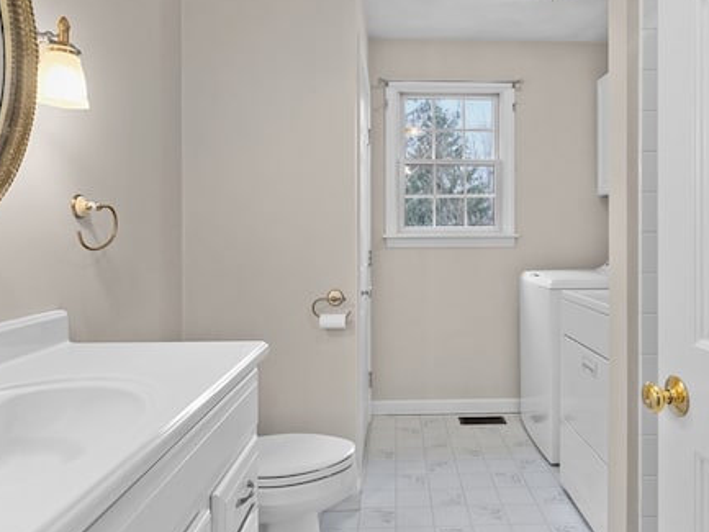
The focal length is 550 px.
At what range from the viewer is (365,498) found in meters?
2.49

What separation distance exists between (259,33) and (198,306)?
1.16 m

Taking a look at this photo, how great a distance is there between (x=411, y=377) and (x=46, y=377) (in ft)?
8.32

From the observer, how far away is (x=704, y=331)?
79cm

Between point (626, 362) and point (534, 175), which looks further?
point (534, 175)

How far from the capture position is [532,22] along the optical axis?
118 inches

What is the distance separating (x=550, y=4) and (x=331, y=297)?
1935 mm

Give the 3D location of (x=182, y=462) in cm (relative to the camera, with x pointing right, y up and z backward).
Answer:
(-26, -31, -93)

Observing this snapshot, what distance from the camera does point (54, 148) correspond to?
152 centimetres

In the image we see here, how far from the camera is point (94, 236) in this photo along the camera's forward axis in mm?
1716

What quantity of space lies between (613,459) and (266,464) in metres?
1.10

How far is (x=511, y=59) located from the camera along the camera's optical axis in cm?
334

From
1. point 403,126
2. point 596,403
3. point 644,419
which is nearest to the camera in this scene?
point 644,419

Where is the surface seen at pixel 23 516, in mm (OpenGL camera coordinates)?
(-331, -253, -623)

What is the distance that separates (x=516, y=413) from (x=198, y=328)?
2.09m

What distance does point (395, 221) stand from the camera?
11.4 feet

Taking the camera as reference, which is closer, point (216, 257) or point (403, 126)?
point (216, 257)

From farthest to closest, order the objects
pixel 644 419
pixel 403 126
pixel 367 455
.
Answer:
pixel 403 126, pixel 367 455, pixel 644 419

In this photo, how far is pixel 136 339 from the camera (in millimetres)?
1990

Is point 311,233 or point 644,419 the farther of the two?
point 311,233

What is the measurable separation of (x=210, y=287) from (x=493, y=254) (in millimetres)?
1808

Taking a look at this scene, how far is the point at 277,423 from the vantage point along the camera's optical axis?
7.89ft

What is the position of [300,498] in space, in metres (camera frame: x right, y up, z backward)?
(-0.16, -0.73, -1.82)
